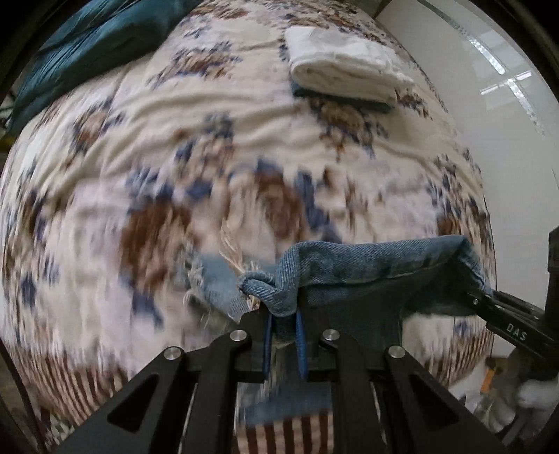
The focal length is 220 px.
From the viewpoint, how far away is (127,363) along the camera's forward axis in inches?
9.32

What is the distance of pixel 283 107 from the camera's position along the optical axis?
0.388 meters

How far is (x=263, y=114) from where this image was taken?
376 mm

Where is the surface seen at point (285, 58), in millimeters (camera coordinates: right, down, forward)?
(14, -488, 438)

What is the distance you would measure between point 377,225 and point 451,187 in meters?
0.318

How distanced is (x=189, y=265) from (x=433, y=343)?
1.635 ft

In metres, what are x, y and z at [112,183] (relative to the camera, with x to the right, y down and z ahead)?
(-0.310, -0.098, 0.298)

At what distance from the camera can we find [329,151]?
15.02 inches

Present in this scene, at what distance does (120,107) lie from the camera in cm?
33.0

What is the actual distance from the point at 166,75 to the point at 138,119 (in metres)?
0.164

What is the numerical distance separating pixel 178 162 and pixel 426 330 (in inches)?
22.68

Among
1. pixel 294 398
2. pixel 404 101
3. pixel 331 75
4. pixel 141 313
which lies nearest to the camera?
pixel 294 398

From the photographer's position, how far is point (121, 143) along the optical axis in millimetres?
312

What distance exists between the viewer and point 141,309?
0.879ft

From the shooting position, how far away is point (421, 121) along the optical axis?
0.471 meters

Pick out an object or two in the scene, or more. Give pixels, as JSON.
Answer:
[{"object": "white wall", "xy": [489, 115]}, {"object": "teal pillow", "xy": [105, 38]}, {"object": "frayed hem", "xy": [213, 279]}]

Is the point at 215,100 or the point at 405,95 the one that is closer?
the point at 215,100

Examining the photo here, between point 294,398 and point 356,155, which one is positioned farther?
point 356,155
